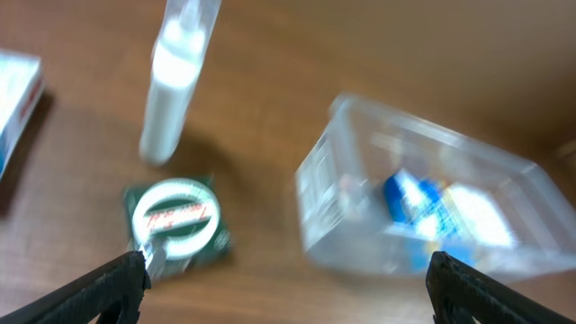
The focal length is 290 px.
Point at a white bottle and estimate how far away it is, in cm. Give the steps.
Position in the image: (181, 46)
Edges: (151, 72), (194, 84)
Size in the image = √((194 − 151)² + (84 − 72)²) = 45 px
True size ≈ 2.8 cm
Distance = focal length × true size / size in the image = 290 × 2.8 / 45 = 18.0 cm
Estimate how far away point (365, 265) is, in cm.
27.6
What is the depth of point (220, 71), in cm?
37.1
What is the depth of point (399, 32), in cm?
60.2
